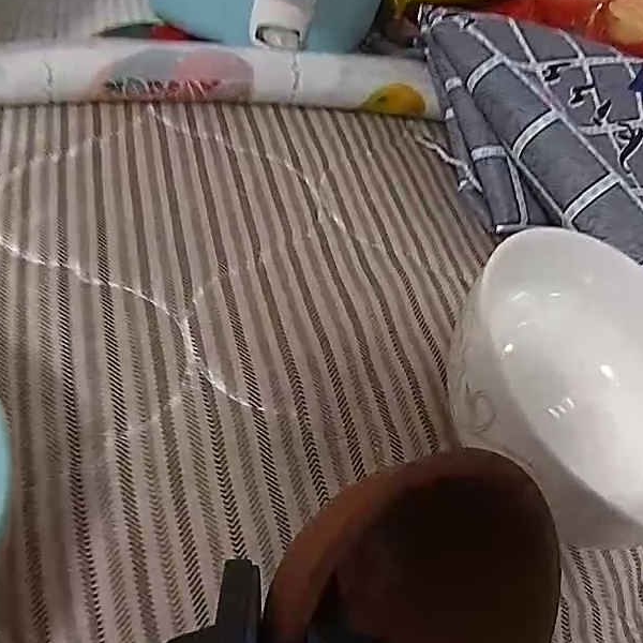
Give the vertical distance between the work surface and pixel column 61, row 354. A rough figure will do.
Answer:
~0 cm
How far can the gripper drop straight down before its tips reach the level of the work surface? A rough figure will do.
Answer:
~7 cm
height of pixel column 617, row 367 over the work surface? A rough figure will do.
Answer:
~3 cm
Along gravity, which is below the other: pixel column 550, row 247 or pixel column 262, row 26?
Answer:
pixel column 262, row 26
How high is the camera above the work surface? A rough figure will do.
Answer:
~19 cm
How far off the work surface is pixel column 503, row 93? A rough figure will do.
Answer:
~6 cm
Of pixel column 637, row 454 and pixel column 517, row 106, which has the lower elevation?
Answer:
pixel column 637, row 454
